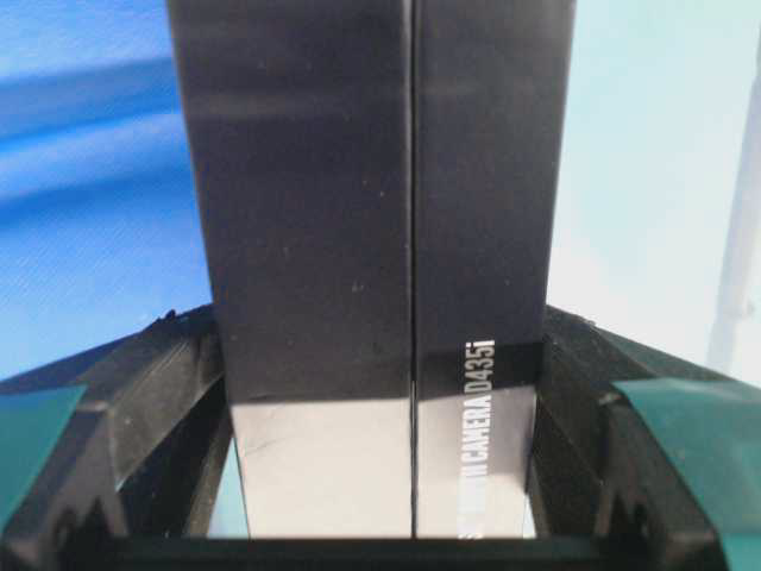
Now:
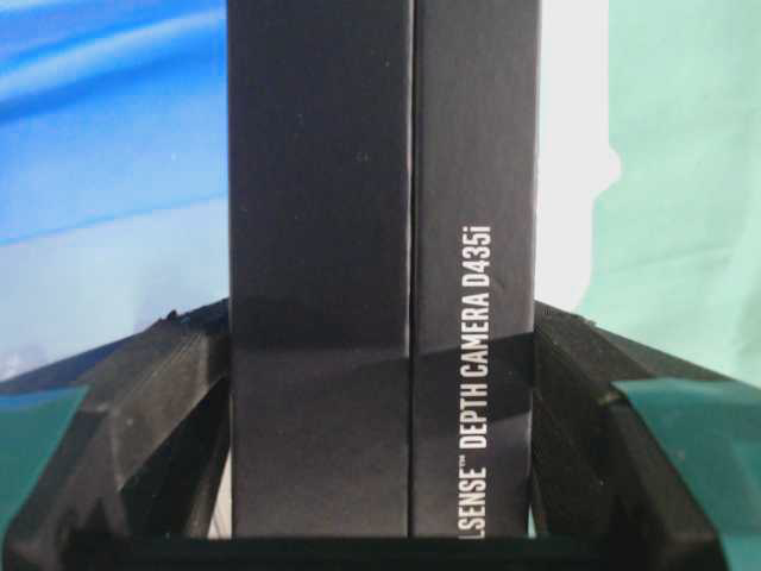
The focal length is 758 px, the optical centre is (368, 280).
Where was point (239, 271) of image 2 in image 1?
moved
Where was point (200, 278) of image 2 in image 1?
hidden
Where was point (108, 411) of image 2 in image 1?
on the gripper
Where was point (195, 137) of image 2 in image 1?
[174, 278]
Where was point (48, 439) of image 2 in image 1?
on the gripper
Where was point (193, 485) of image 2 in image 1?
on the gripper
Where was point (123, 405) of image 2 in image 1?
on the gripper
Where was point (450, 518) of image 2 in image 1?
out of view
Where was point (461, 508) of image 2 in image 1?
out of view
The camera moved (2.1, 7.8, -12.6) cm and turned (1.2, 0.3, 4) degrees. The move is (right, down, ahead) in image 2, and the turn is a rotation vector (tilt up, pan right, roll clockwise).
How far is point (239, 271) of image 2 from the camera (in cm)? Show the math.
In image 1: it moved, so can't triangulate
Depth ≈ 12.8 cm
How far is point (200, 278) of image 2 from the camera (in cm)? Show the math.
In image 1: hidden, so can't triangulate
Depth ≈ 42.3 cm
